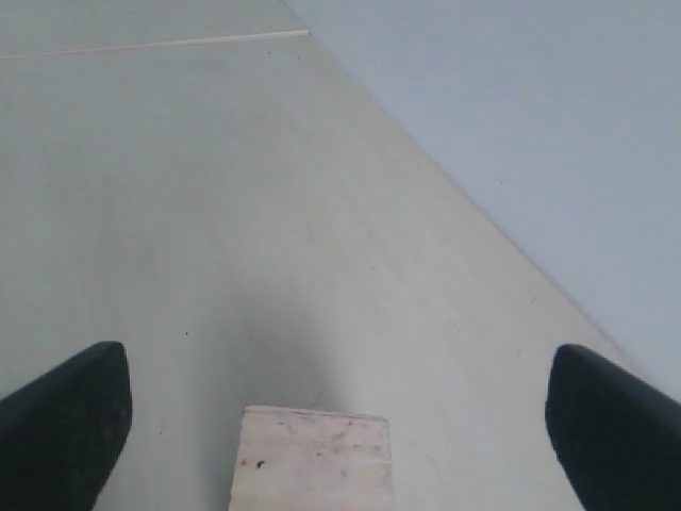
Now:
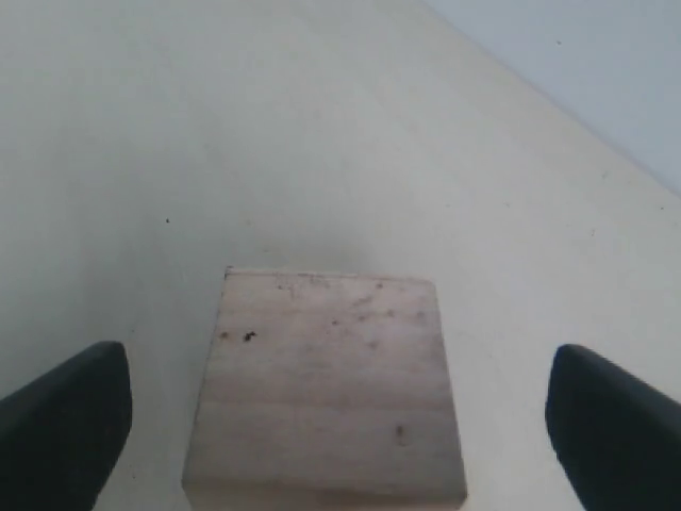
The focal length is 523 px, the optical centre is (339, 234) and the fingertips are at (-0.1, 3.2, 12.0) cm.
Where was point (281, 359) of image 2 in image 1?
[282, 483]
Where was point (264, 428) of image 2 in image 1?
out of view
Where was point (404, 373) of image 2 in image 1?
[364, 495]
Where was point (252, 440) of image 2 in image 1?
out of view
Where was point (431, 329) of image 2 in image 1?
[384, 460]
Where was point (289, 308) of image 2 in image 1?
[287, 440]
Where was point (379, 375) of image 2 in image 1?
[347, 497]
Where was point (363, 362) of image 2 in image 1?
[337, 486]
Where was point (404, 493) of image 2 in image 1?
out of view
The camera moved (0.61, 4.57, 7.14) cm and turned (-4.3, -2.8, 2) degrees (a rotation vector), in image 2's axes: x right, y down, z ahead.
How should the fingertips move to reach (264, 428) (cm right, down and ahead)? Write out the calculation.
Same point in image 1: out of view, so can't triangulate
Estimated depth ~ 12.3 cm
Right of the camera = (x - centre x) * depth / focal length = (264 - 339) * 12.3 / 523 = -1.8 cm
Down from the camera = (y - centre y) * depth / focal length = (428 - 234) * 12.3 / 523 = 4.6 cm
From the fingertips = (right, down, depth) - fingertips = (-1.8, 4.6, 12.3) - (-0.1, 3.2, 12.0) = (-1.7, 1.4, 0.3) cm
Would the fingertips close on that exact spot? maybe
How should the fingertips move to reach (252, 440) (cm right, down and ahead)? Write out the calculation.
Same point in image 1: out of view, so can't triangulate
Estimated depth ~ 12.2 cm
Right of the camera = (x - centre x) * depth / focal length = (252 - 339) * 12.2 / 523 = -2.0 cm
Down from the camera = (y - centre y) * depth / focal length = (440 - 234) * 12.2 / 523 = 4.8 cm
From the fingertips = (right, down, depth) - fingertips = (-2.0, 4.8, 12.2) - (-0.1, 3.2, 12.0) = (-1.9, 1.6, 0.2) cm
Would the fingertips close on that exact spot? maybe
